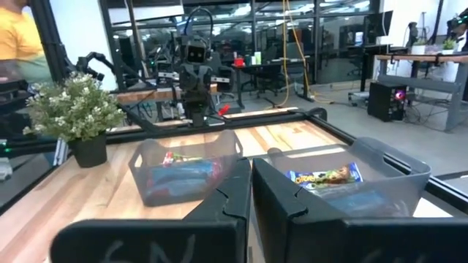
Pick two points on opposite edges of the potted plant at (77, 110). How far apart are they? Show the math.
Physical size ≈ 15.4 cm
Opposite edges: (61, 138), (96, 79)
Apparent size = √((96 - 61)² + (138 - 79)²) = 69 px
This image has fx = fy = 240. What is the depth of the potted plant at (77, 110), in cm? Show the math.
Distance from the camera = focal length · physical size / apparent size = 240 · 15.4 / 69 = 53.6 cm
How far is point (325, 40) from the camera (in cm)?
487.4
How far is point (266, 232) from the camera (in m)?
0.083
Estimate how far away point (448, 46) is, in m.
2.951
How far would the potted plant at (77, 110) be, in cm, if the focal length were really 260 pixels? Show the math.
Distance from the camera = focal length · physical size / apparent size = 260 · 15.4 / 69 = 58.0 cm
